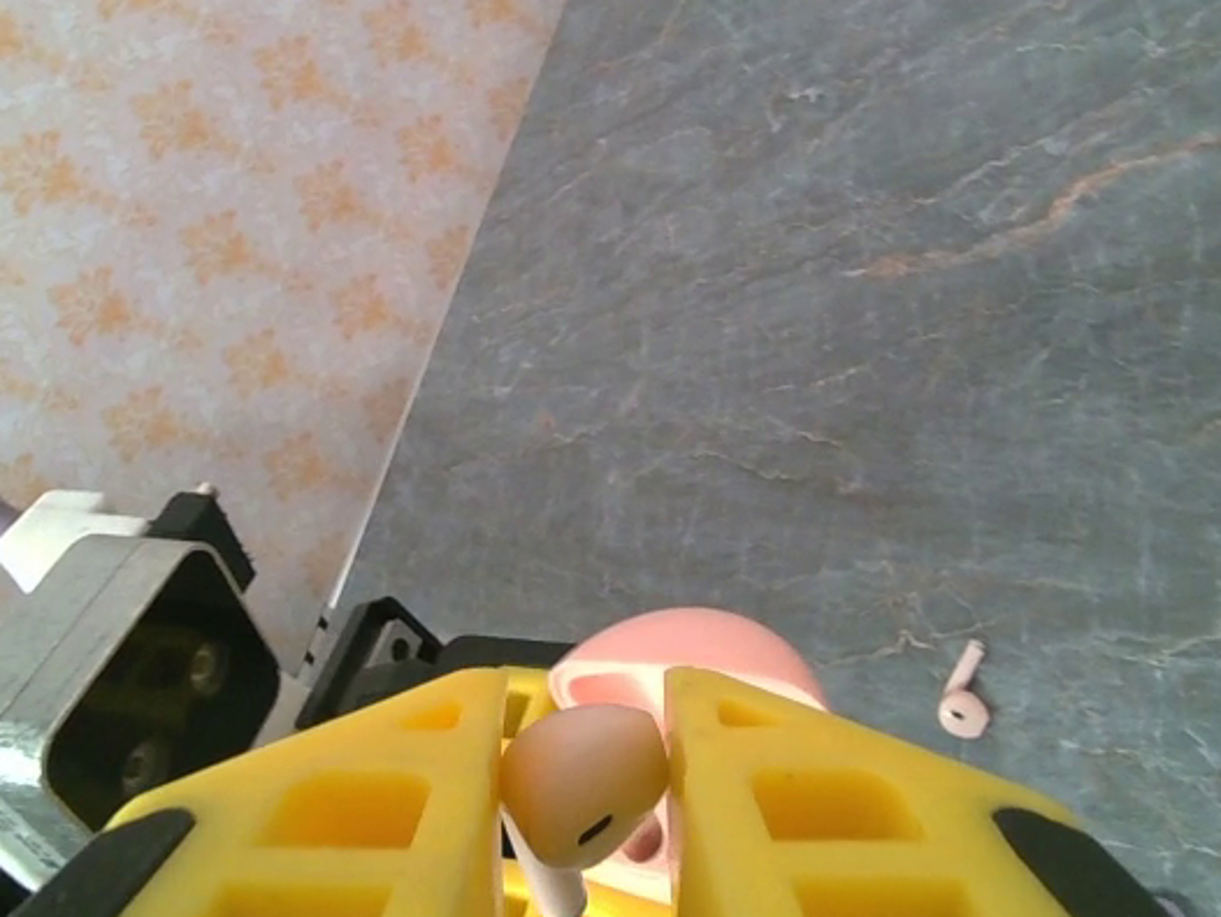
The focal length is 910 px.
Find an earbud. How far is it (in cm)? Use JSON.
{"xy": [964, 713], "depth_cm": 31.6}
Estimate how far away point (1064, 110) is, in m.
0.370
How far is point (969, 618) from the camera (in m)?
0.333
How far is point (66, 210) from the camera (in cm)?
61.5
